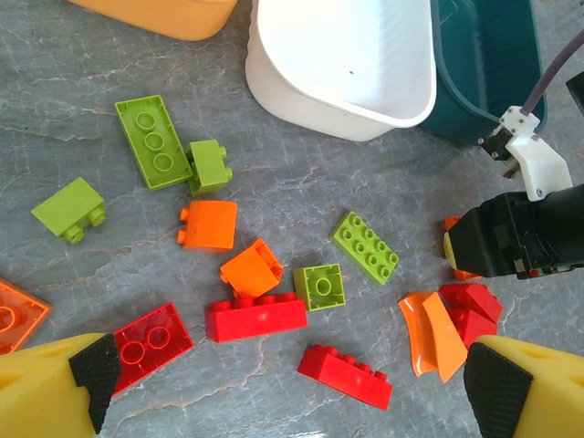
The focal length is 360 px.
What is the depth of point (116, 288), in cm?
23.0
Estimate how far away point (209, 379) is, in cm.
24.3
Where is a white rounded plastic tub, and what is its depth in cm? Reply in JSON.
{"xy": [343, 68], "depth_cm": 35.0}
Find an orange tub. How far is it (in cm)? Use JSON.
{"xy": [189, 20], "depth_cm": 25.4}
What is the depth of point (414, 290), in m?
0.334
